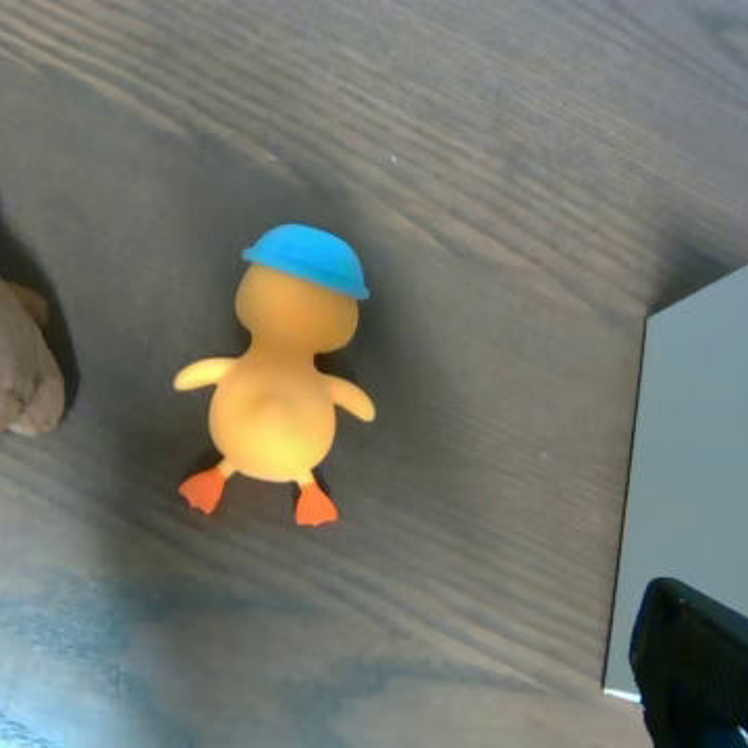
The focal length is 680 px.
<question>Guess the length of the blue cap at (300, 250). [mm]</question>
<answer>42</answer>
